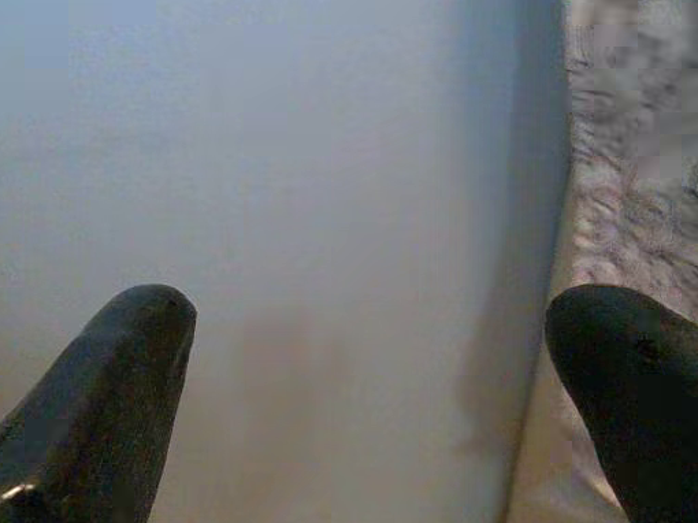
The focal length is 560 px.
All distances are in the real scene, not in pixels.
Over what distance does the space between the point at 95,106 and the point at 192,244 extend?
13.5 centimetres

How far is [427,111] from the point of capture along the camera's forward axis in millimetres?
422

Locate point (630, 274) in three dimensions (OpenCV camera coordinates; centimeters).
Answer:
(16.0, 0.7, 32.0)

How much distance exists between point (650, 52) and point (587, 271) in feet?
0.409

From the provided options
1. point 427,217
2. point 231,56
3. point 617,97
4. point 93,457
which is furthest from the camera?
point 427,217

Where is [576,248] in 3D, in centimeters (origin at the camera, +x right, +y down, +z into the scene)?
(14.0, -0.8, 34.5)

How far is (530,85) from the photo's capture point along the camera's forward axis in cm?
41.1

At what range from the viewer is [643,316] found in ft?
0.275

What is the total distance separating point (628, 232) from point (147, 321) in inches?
11.82

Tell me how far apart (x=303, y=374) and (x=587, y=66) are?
14.95 inches

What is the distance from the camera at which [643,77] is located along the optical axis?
300 mm

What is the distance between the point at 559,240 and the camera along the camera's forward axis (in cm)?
47.7

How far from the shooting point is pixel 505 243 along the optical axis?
1.590 feet

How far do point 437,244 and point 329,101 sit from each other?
6.11 inches

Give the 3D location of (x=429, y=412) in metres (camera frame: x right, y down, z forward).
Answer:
(0.086, 0.162, 0.599)

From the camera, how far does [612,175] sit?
0.320 meters

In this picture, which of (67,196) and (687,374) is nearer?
(687,374)

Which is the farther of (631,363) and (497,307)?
(497,307)

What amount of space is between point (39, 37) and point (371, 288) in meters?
0.327

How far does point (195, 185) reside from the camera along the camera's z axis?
0.451 m

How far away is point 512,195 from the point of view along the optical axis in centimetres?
45.9

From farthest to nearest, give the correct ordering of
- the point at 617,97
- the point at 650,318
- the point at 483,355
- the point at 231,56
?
the point at 483,355
the point at 231,56
the point at 617,97
the point at 650,318

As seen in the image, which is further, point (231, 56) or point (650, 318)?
point (231, 56)
